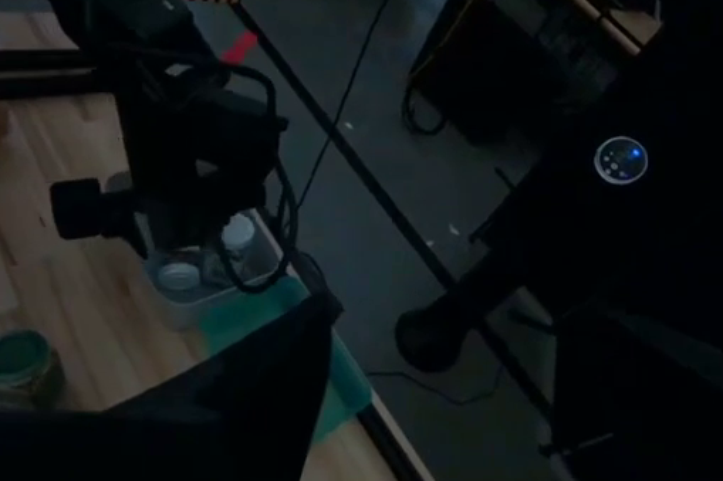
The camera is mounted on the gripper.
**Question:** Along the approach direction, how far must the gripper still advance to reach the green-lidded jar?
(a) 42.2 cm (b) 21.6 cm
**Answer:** b

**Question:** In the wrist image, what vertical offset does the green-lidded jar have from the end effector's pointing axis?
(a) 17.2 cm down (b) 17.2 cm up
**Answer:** a

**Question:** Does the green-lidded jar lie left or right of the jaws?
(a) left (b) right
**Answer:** a

